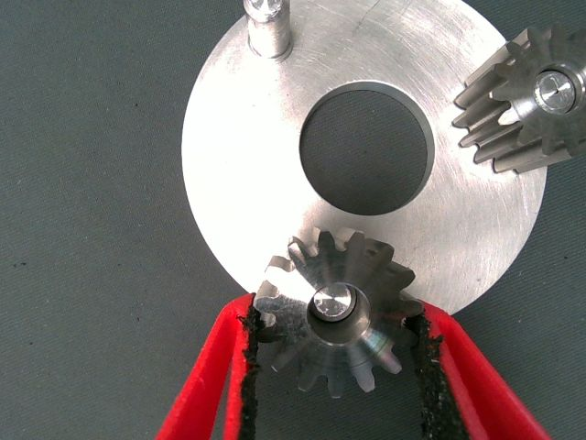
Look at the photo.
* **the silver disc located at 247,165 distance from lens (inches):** 5.1
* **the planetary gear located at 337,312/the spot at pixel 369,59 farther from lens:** spot at pixel 369,59
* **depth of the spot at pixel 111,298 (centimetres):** 13.1
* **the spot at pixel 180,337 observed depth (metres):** 0.131
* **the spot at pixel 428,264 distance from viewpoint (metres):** 0.130
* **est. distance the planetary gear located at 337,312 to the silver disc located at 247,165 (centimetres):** 6.5
